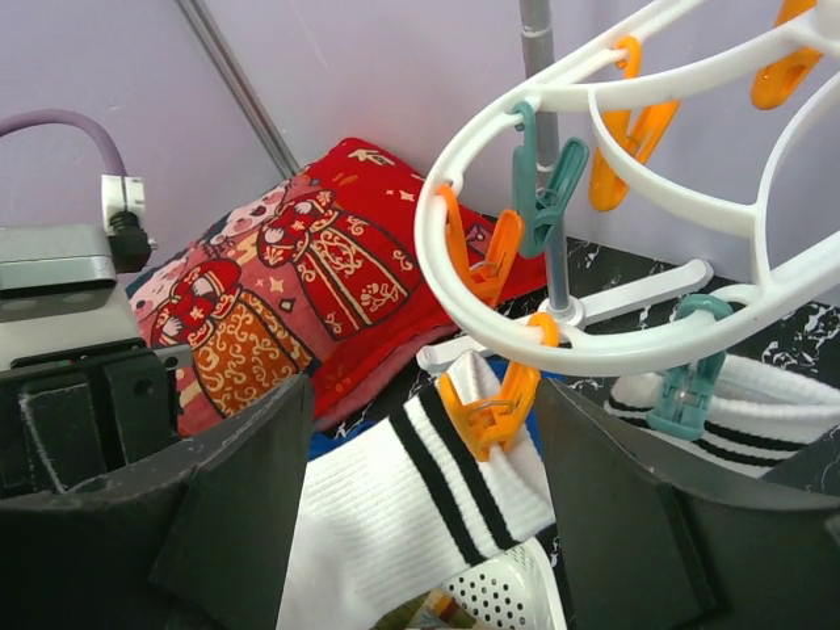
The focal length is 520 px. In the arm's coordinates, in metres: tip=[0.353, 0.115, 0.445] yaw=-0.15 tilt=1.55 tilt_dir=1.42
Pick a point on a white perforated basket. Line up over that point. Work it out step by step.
White perforated basket: pixel (508, 591)
Where the gripper would land: (465, 478)
Offset right in the image ~ -0.024 m (measured parallel to the ground, though from here the point appears right of the landing spot)
Offset up in the image ~ 0.027 m (measured parallel to the ground, though from here the point appears below the landing spot)
Image right, in the arm's axes = (cos(yaw), sin(yaw)) = (cos(-0.15), sin(-0.15)) = (0.989, -0.149)
Image up, in the arm's axes = (-sin(yaw), cos(yaw)) = (0.149, 0.989)
Move = offset right * image right + offset up * image up = -0.024 * (0.989, -0.149) + 0.027 * (0.149, 0.989) = (-0.020, 0.030) m
Target = tip + move = (0.353, 0.115) + (-0.020, 0.030) = (0.333, 0.145) m
Distance to move = sqrt((-0.020)**2 + 0.030**2) = 0.036 m
Lined up before the move (within 0.02 m)? 0.036 >= 0.02, so no
